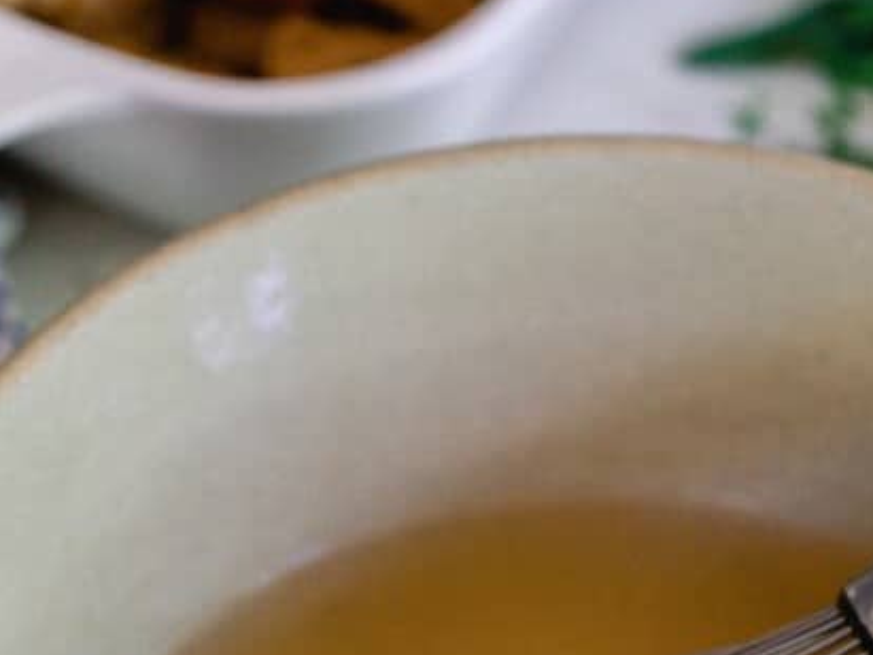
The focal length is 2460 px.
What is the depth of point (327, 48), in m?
0.80
